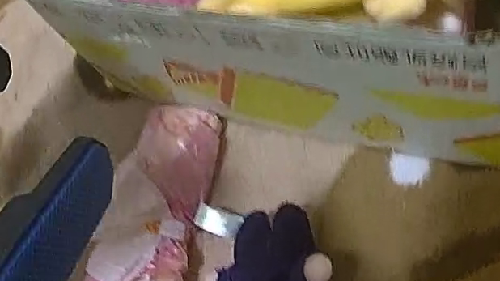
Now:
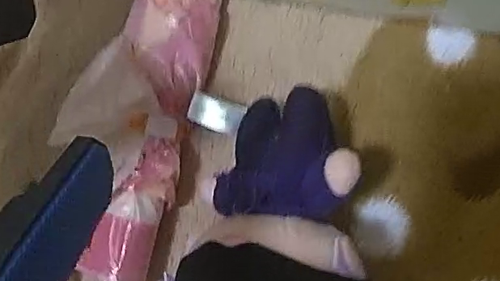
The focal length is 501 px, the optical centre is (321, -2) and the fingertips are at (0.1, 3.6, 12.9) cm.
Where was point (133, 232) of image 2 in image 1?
out of view
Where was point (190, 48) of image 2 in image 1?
[195, 167]
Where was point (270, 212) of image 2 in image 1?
out of view
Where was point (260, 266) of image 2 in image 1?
out of view
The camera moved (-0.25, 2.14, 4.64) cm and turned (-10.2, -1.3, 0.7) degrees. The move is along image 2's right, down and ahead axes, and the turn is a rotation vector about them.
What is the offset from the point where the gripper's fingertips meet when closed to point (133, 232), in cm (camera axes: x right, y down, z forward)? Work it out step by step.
Match in image 1: out of view, so can't triangulate
Depth ≈ 16.8 cm
Right of the camera ≈ -7.2 cm
Down from the camera ≈ 9.0 cm
From the fingertips = (right, down, depth) - fingertips = (-7.2, 9.0, 16.8) - (0.1, 3.6, 12.9) = (-7.3, 5.4, 3.9) cm
Between the fingers? no
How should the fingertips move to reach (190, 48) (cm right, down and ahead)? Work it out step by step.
Match in image 1: (195, 167)
Lens distortion: too large to triangulate
Depth ≈ 20.4 cm
Right of the camera ≈ -5.5 cm
Down from the camera ≈ 2.1 cm
From the fingertips = (right, down, depth) - fingertips = (-5.5, 2.1, 20.4) - (0.1, 3.6, 12.9) = (-5.6, -1.5, 7.5) cm
Between the fingers? no
